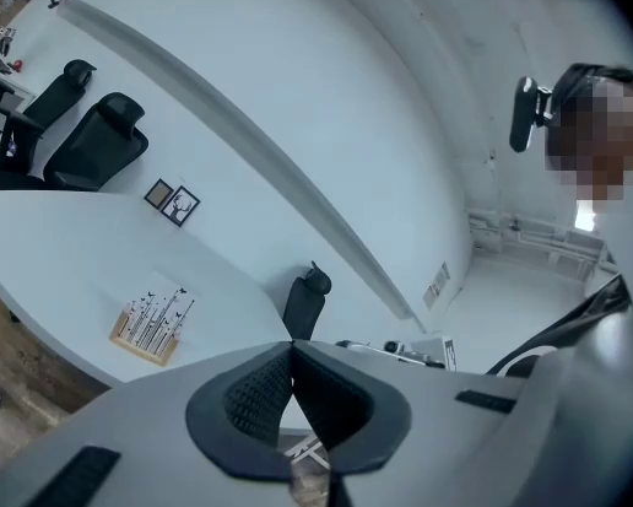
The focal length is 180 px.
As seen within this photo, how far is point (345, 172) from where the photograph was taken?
116.2cm

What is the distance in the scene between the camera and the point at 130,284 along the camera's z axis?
291mm

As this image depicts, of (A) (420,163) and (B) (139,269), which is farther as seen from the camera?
(A) (420,163)

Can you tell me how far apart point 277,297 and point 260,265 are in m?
0.273

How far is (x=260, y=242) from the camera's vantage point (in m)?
1.148

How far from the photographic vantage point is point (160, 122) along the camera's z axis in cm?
69.0

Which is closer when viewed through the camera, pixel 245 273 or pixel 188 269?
pixel 188 269

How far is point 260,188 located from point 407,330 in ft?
8.217

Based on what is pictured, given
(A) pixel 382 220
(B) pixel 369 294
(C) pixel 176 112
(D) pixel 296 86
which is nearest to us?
(C) pixel 176 112

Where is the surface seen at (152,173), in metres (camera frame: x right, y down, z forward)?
(-0.891, -0.457, 0.748)

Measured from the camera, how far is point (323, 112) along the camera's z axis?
99.9 centimetres

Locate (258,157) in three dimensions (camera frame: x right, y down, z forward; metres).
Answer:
(-0.342, -0.588, 1.019)

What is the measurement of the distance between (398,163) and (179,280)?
1.632 metres

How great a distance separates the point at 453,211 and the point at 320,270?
1.858 metres

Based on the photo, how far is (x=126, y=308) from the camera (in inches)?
7.43

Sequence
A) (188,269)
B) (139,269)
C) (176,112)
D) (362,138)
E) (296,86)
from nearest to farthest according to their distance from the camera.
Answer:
(139,269)
(188,269)
(176,112)
(296,86)
(362,138)

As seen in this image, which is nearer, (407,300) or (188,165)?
(188,165)

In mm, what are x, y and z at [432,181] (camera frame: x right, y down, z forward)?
(1161, -713, 1659)

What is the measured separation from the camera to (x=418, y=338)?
2429 mm

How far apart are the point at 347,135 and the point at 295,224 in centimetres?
69.3

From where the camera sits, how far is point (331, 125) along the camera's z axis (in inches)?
41.26

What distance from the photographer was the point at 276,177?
110.1 centimetres

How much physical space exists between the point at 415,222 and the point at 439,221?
0.496 m
